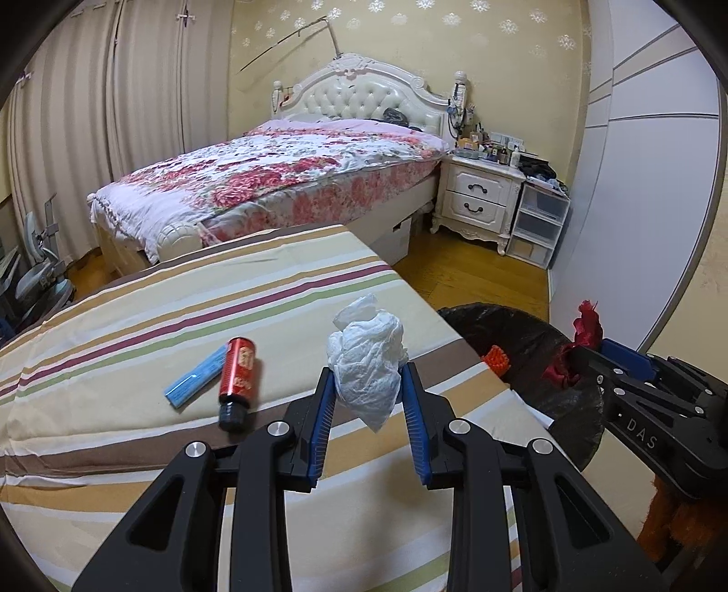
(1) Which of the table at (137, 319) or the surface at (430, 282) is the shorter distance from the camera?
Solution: The table at (137, 319).
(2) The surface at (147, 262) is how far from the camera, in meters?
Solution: Roughly 0.466m.
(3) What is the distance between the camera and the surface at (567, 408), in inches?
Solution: Roughly 11.5in.
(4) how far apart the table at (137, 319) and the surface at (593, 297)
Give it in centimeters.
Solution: Roughly 111.7cm.
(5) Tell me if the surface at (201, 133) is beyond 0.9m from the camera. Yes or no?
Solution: Yes.
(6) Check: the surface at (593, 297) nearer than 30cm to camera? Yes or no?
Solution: No.
